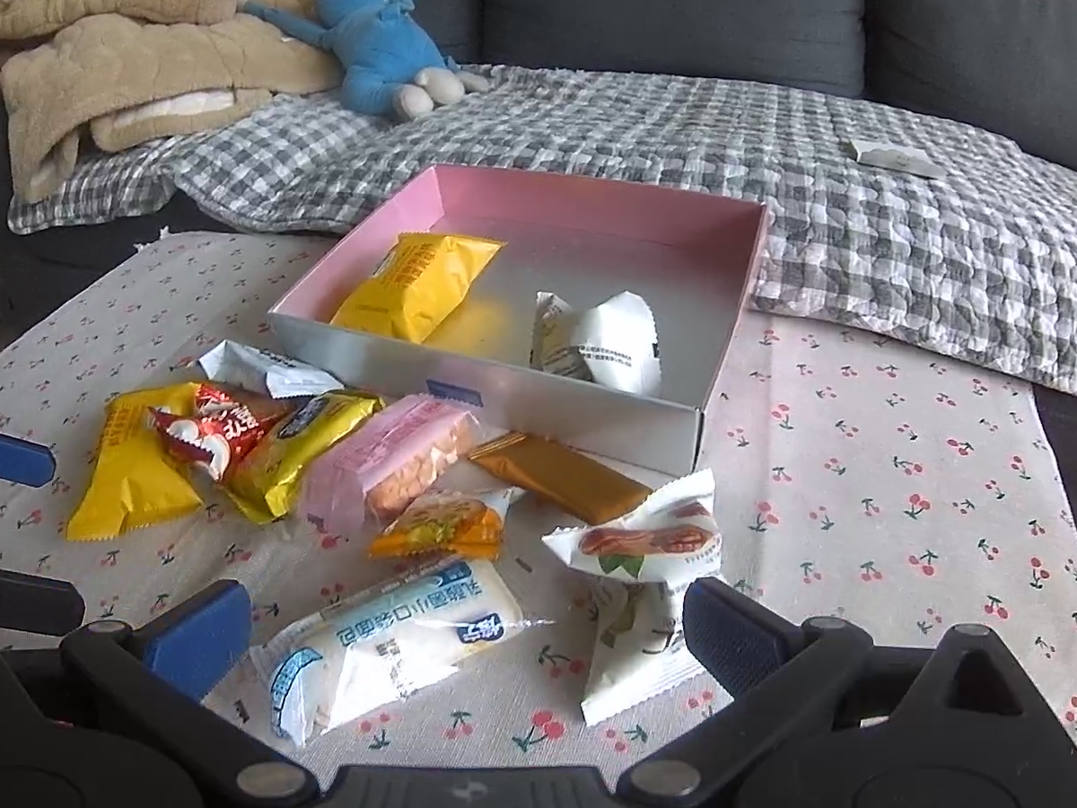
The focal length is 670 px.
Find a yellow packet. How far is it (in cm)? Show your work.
Pixel: (424, 278)
Opposite edges: (387, 256), (451, 312)
Size in pixels = √((451 - 387)² + (312 - 256)²) = 85 px
Physical size ≈ 5.2 cm
Distance = focal length × physical size / size in pixels = 670 × 5.2 / 85 = 41.0 cm
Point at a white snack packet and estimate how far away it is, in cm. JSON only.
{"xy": [245, 367], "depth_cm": 35.5}
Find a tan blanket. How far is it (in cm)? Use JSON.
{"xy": [100, 14], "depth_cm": 75.4}
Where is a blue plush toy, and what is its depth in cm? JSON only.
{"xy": [399, 72], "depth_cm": 77.8}
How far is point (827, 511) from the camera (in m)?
0.28
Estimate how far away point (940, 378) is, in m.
0.35
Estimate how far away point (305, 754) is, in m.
0.21
